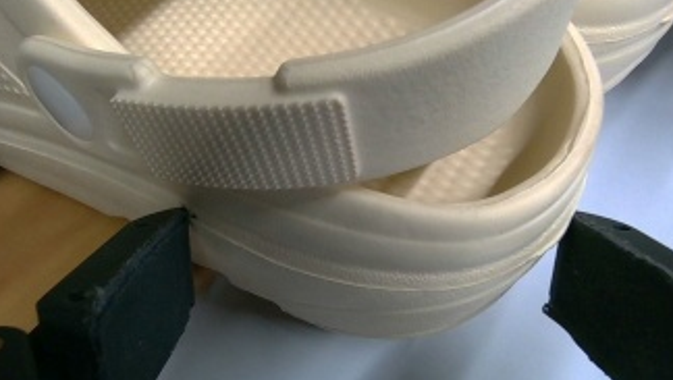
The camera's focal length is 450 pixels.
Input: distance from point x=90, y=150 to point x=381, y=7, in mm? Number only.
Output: 117
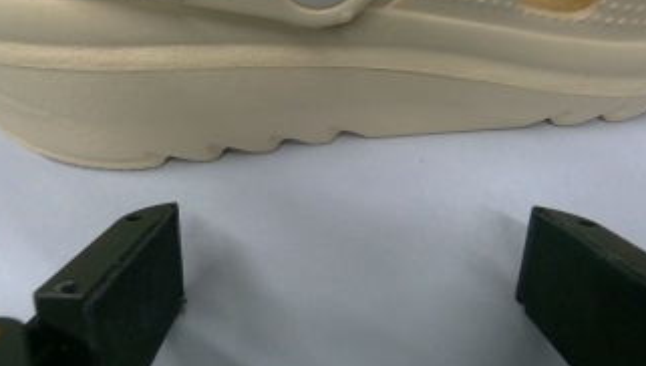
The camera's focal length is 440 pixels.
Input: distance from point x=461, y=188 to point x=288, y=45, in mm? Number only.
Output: 64
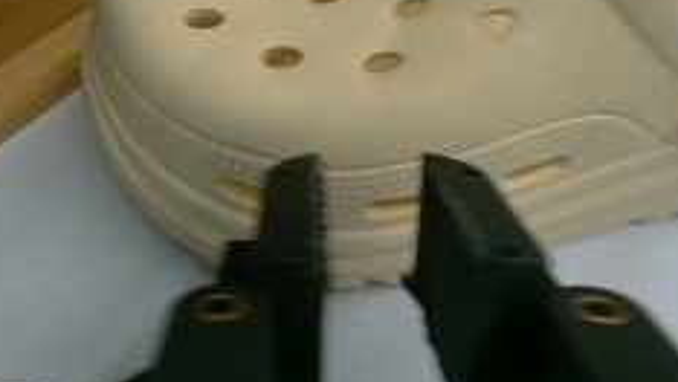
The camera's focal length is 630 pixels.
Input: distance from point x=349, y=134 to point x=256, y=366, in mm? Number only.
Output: 90
